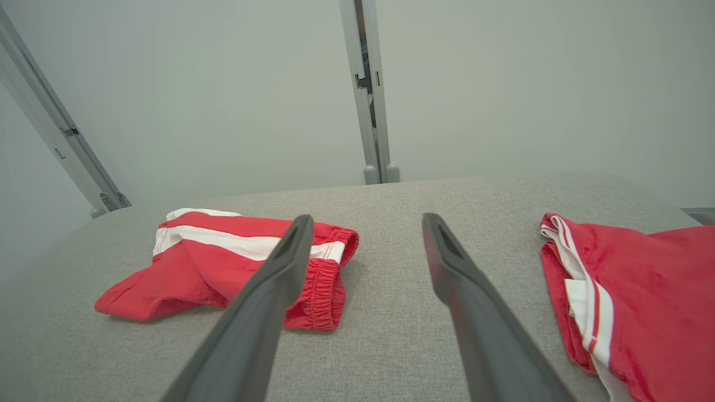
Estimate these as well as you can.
the depth at the surface at (49, 99)? No need to be exact. Answer: Roughly 85 centimeters.
What is the distance between the camera and the surface at (646, 213)? No need to be exact. Answer: Roughly 33 centimeters.
What depth would a depth sensor at the camera report for the surface at (632, 29)? No need to be exact. Answer: Roughly 56 centimeters.
Tell me the distance from the viewpoint to the surface at (163, 152). No need to be exact. Answer: Roughly 94 centimeters.
